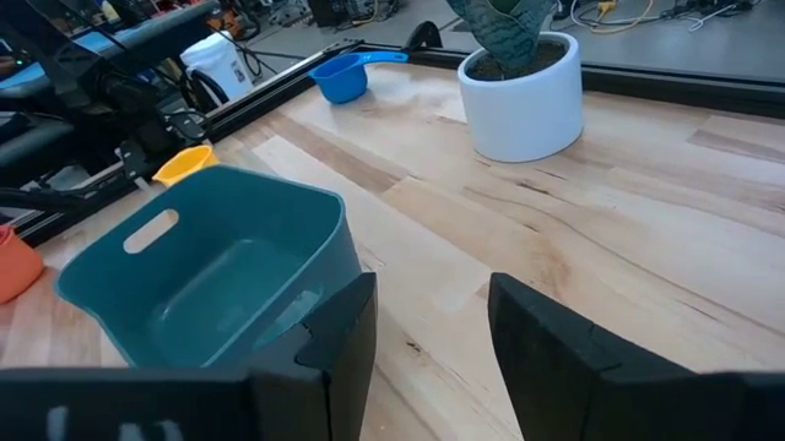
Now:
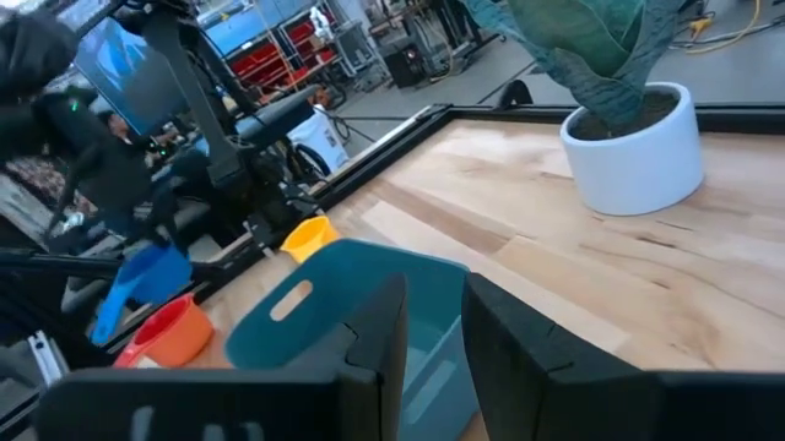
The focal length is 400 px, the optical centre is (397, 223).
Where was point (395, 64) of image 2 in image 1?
[317, 1]
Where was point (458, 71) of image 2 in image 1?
[382, 17]
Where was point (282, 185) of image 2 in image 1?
[166, 112]
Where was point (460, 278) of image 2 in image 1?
[336, 209]
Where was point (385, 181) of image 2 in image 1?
[283, 116]
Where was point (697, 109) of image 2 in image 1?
[583, 66]
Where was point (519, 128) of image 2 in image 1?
[425, 71]
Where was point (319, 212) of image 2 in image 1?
[205, 142]
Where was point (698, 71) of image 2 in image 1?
[599, 49]
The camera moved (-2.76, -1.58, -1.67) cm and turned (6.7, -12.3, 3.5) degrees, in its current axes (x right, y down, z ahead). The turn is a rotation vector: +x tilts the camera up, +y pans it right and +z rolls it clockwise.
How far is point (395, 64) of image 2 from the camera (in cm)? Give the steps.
Match in image 1: (317, 1)
Lens distortion: small
Corrected for the turn = (317, 1) rotated by (-6.7, 12.3, -3.5) degrees = (395, 65)
Shift in y = 65 − 64 = 1 px, too small to triangulate
Depth ≈ 490.6 cm
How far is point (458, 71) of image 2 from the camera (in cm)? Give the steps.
Match in image 1: (382, 17)
Lens distortion: small
Corrected for the turn = (382, 17) rotated by (-6.7, 12.3, -3.5) degrees = (456, 70)
Shift in x = 456 − 458 = -2 px, too small to triangulate
Depth ≈ 463.2 cm
